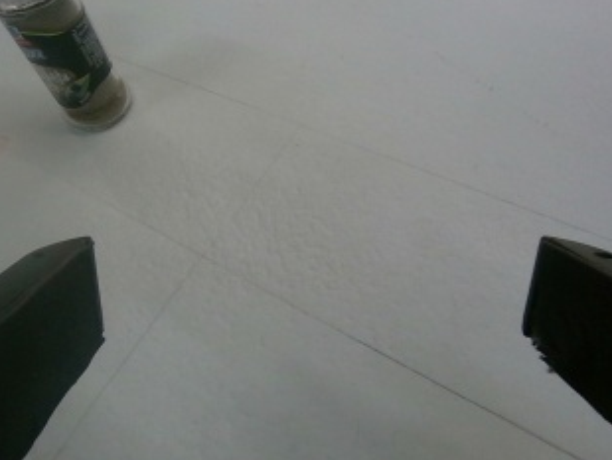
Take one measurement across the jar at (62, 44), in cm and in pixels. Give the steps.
Physical size: about 3.5 cm
Endpoints: (34, 66), (91, 23)
Apparent size = sqrt((91 - 34)^2 + (66 - 23)^2) = 71 px
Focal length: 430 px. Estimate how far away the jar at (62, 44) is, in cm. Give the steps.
Distance from the camera = focal length * physical size / apparent size = 430 * 3.5 / 71 = 21.2 cm
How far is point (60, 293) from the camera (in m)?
0.07
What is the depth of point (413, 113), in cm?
23.3
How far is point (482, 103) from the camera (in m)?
0.23
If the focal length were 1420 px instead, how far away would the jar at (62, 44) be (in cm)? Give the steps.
Distance from the camera = focal length * physical size / apparent size = 1420 * 3.5 / 71 = 70.0 cm
